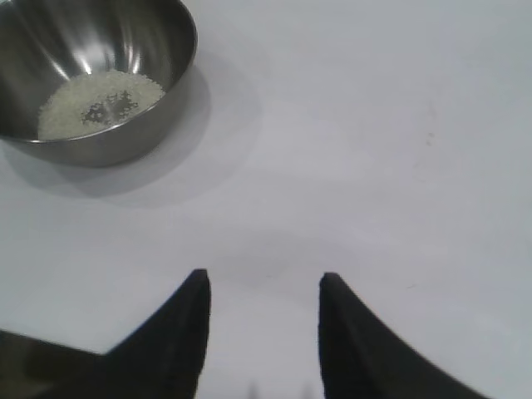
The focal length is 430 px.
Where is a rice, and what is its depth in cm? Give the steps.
Location: (91, 103)
Edges: (38, 121), (152, 80)
Apparent size = sqrt((152 - 38)^2 + (121 - 80)^2) = 121 px
Actual size ≈ 11.4 cm
Distance from the camera = focal length * actual size / apparent size = 430 * 11.4 / 121 = 40.5 cm
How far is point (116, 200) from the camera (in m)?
0.377
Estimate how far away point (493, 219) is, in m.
0.360
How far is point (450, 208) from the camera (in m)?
0.366
